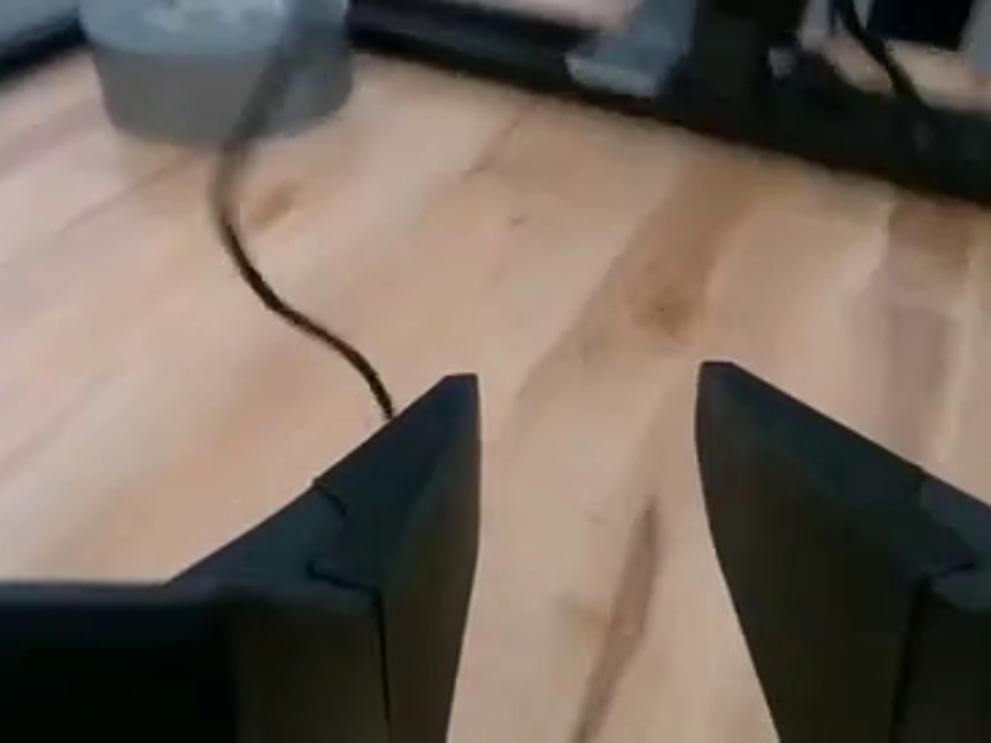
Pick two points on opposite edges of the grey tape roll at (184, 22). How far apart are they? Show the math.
Physical span ~ 12.5 cm
Edges: (97, 75), (344, 25)
Span in pixels = sqrt((344 - 97)**2 + (75 - 25)**2) = 252 px
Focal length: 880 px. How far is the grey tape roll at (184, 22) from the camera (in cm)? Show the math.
Distance = focal length * physical span / span in pixels = 880 * 12.5 / 252 = 43.7 cm
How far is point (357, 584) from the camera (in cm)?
5.7
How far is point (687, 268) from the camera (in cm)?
36.8
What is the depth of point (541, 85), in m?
0.48
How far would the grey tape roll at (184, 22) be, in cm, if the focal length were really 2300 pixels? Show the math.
Distance = focal length * physical span / span in pixels = 2300 * 12.5 / 252 = 114.1 cm
